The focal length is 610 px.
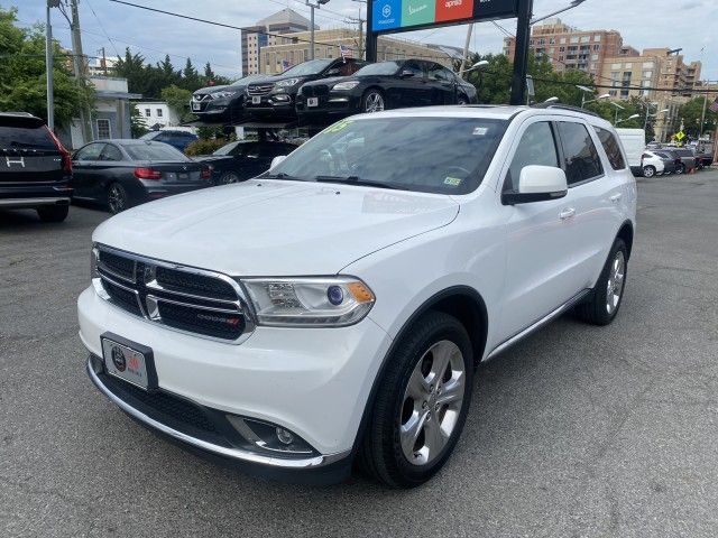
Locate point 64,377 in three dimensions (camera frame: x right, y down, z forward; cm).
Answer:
(-192, 71, 396)

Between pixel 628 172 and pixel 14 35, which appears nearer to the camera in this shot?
pixel 628 172

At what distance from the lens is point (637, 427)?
348 centimetres

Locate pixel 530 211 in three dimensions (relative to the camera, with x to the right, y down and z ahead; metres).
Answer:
(0.98, -0.33, 3.48)

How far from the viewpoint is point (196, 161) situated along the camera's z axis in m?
11.2

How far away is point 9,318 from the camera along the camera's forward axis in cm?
509

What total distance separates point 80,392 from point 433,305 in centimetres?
239

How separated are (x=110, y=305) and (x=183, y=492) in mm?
925

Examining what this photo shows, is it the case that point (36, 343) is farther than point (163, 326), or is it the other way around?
point (36, 343)

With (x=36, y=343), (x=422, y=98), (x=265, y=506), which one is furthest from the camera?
(x=422, y=98)

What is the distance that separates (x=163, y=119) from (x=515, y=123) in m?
76.8

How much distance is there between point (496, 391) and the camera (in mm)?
3916

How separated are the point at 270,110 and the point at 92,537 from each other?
1158cm

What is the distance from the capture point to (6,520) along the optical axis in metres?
2.56

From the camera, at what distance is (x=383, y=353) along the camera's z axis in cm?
236

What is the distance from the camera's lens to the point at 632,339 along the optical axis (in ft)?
16.5

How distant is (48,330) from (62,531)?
2.73 m

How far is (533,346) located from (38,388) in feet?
11.5

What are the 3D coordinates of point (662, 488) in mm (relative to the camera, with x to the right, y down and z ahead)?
(1442, 1042, 2881)

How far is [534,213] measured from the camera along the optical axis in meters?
3.53

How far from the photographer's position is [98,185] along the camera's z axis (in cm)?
1110

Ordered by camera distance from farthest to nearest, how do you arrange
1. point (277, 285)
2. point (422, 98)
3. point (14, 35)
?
point (14, 35) → point (422, 98) → point (277, 285)
